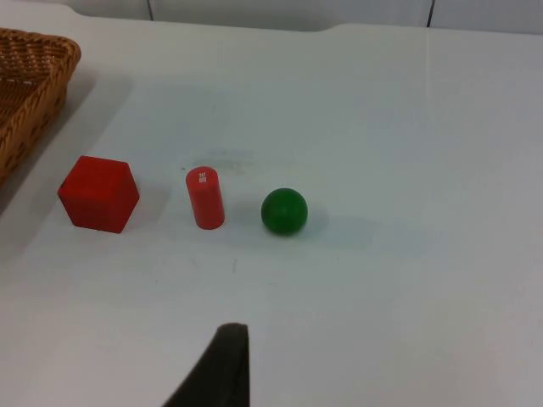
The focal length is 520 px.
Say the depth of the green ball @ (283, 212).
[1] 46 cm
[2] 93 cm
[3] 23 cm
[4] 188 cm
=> [1]
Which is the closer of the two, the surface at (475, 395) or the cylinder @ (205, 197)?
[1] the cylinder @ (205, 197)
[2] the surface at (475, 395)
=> [2]
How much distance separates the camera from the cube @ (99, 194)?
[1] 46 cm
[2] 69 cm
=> [1]
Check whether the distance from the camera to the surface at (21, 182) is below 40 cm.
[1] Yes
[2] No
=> [2]
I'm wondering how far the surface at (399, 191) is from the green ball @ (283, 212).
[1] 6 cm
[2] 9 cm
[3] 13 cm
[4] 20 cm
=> [3]
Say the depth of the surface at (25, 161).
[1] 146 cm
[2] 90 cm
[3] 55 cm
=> [3]
